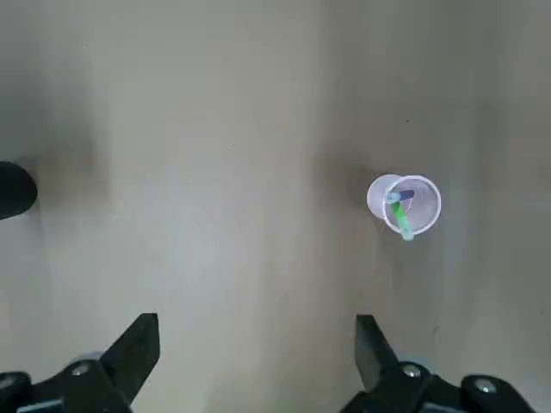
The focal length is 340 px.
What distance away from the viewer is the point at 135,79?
0.553 meters

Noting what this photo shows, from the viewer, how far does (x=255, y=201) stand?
0.593 meters

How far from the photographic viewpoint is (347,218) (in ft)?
1.973

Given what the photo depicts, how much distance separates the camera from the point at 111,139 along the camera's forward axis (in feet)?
1.870

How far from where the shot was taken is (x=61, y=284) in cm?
61.5

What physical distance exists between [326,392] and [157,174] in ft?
1.749

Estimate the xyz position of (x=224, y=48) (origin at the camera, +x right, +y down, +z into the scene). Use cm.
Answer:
(-8.7, -26.8, 54.6)

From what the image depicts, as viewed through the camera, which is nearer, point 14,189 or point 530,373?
point 14,189

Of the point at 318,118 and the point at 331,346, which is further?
the point at 331,346

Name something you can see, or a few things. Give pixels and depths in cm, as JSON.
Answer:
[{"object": "green pen", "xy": [401, 217], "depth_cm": 51.4}]

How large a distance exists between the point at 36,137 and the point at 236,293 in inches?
17.39

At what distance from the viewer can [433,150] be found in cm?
58.1

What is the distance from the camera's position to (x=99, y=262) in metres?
0.609

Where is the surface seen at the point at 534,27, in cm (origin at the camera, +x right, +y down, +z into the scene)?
(42.3, -30.2, 54.7)

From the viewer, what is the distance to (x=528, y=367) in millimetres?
659

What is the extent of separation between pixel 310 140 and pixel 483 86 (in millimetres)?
307

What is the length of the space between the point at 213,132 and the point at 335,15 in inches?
10.85
